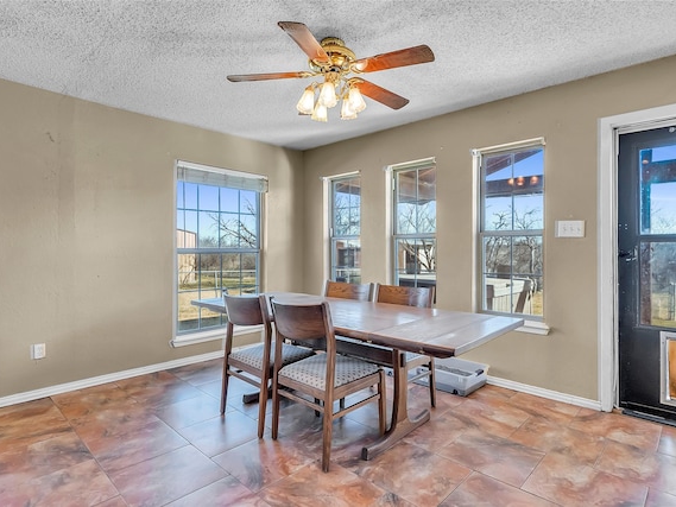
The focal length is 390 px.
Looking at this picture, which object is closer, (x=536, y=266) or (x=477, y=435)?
(x=477, y=435)

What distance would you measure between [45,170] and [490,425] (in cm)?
381

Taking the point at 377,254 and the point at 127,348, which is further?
the point at 377,254

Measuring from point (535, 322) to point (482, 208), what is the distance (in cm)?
106

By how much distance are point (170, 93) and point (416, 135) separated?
2247mm

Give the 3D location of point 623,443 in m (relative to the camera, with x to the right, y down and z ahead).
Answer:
(1.71, 1.14, 2.33)

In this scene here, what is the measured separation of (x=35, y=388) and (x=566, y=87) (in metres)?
4.71

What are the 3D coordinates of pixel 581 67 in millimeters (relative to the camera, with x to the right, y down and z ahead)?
(1689, -1294, 2697)

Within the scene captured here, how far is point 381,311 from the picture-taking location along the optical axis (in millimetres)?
2584

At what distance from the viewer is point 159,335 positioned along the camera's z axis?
372 cm

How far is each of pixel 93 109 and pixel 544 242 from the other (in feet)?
12.8

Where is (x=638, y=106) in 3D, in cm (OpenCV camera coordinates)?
(206, -101, 267)

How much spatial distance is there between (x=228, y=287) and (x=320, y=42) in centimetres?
284

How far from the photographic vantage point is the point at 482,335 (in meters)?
1.87

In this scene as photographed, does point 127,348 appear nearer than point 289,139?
Yes

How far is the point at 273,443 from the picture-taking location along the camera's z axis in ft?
7.63

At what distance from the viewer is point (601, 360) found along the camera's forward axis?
280cm

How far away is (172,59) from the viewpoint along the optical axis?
256 centimetres

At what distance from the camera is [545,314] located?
308 centimetres

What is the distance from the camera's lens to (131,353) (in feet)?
11.6

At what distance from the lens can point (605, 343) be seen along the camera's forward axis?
2.80 metres

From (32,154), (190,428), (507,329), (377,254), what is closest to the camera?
(507,329)

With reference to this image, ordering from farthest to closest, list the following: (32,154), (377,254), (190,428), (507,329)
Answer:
(377,254) > (32,154) > (190,428) > (507,329)
